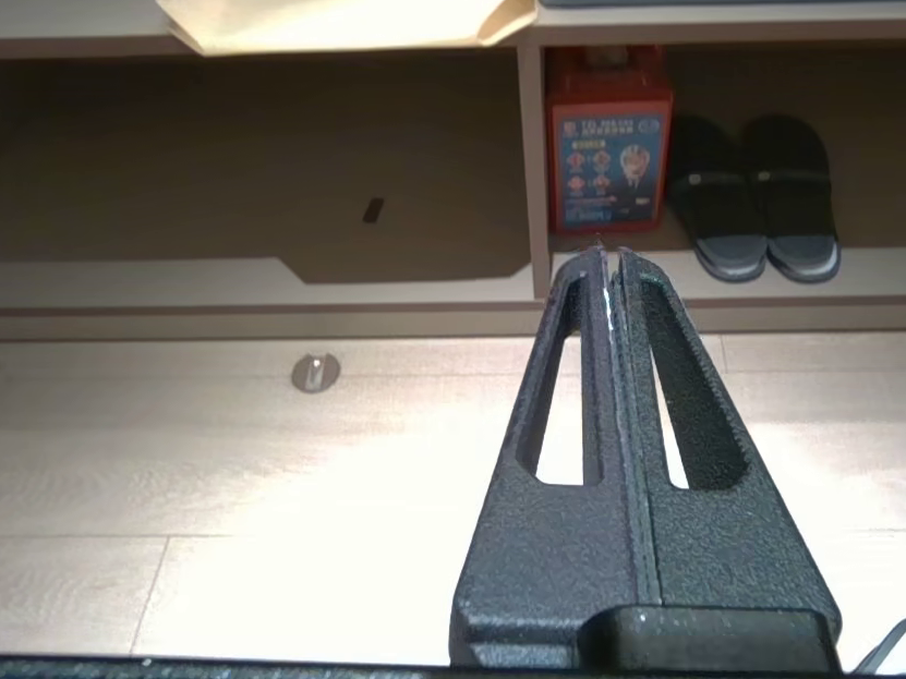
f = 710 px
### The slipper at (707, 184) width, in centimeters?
9.6 centimeters

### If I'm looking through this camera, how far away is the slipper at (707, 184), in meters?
0.892 meters

